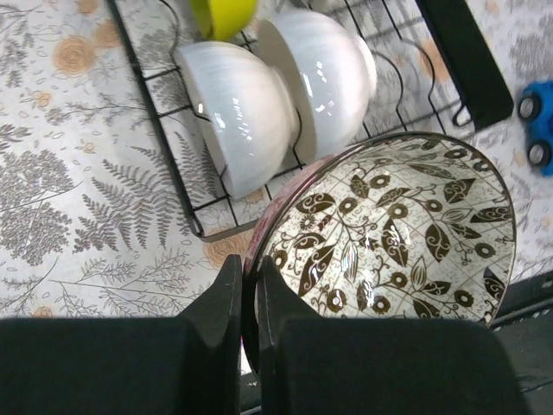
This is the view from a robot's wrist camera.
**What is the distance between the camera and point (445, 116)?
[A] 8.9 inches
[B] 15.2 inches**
B

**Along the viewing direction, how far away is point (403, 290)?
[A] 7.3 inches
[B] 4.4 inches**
A

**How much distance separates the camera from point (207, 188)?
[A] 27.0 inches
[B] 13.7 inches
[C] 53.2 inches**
B

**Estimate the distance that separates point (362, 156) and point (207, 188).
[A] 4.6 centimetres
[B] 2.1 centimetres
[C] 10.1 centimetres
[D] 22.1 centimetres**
D

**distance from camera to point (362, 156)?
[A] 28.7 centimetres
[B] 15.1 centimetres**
B

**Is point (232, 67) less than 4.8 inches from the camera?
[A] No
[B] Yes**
A

